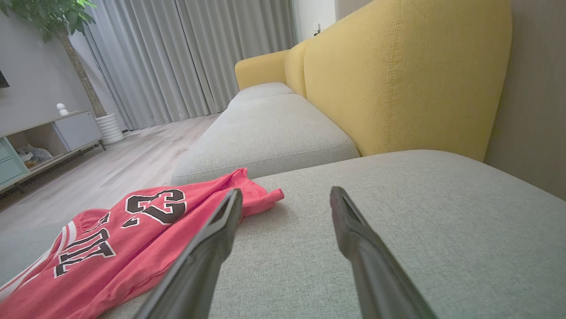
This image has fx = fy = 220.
Operator: In three-dimensional space, how far apart are the point at <181, 222> and the point at <336, 113>?
[A] 0.72 metres
[B] 0.33 metres
Robot: [A] 0.72 metres
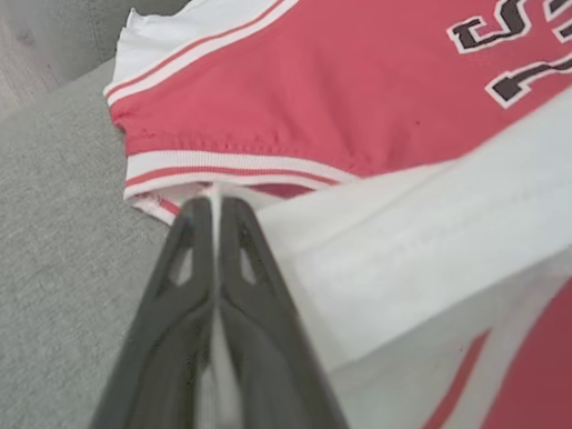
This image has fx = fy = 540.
Operator: In three-dimensional space, how far apart are the point at <561, 13> and the point at <280, 361>?
[A] 0.40 metres
[B] 0.12 metres
[C] 0.22 metres
[D] 0.72 metres
Robot: [C] 0.22 metres
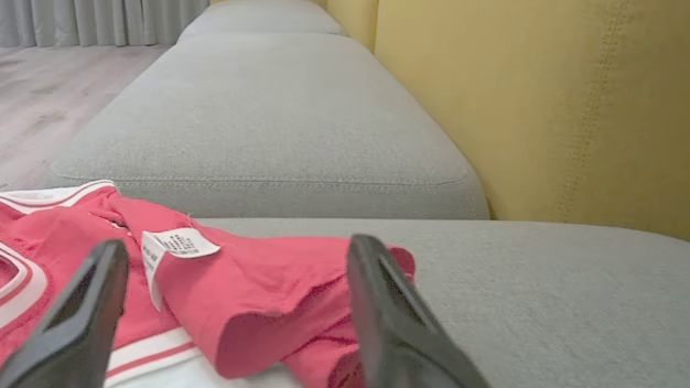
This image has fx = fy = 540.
Operator: In three-dimensional space, how far apart are the point at <99, 67> and the point at <169, 318>?
[A] 7.19 metres
[B] 4.56 metres
[C] 2.90 metres
Robot: [C] 2.90 metres
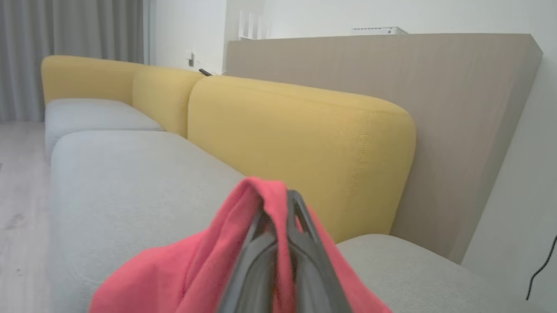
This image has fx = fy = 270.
Operator: In three-dimensional space, how far apart are the point at <434, 173> and the point at <30, 114>?
[A] 3.48 metres
[B] 5.46 metres
Robot: [A] 3.48 metres
